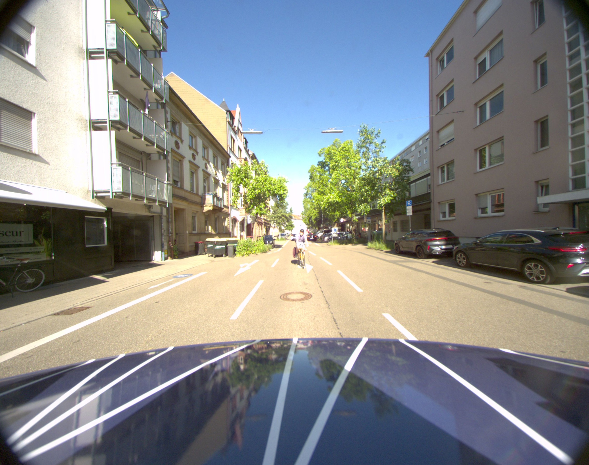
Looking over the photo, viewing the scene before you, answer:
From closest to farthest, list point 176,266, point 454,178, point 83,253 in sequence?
1. point 83,253
2. point 176,266
3. point 454,178

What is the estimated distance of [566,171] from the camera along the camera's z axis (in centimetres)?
835

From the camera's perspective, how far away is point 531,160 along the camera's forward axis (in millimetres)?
9567

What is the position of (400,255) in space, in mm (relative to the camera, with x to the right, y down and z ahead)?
(6940, 1398, 13757)

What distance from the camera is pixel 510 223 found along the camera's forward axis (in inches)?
417

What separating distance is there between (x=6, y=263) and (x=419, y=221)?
101 feet

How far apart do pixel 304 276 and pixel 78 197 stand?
9029mm

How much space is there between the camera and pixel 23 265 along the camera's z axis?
18.9 feet

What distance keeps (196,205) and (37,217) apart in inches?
398

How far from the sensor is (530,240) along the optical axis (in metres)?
6.02

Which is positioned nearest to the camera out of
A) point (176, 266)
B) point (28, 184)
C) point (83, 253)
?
point (28, 184)

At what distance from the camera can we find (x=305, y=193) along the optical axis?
66125 millimetres

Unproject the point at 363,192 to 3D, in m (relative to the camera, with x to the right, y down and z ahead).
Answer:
(5.95, -3.72, 18.26)

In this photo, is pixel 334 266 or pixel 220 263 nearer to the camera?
pixel 334 266

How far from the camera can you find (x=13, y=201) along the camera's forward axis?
16.5 feet

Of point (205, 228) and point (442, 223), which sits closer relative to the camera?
point (442, 223)

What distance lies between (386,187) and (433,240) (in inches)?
305

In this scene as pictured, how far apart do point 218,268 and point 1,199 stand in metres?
7.00

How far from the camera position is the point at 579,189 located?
329 inches

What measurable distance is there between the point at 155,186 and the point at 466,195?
59.8 feet

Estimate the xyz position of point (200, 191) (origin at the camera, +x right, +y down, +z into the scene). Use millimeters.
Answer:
(-8128, -3743, 17767)

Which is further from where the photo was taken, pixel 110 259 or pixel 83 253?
pixel 110 259

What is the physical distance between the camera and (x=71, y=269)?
746cm
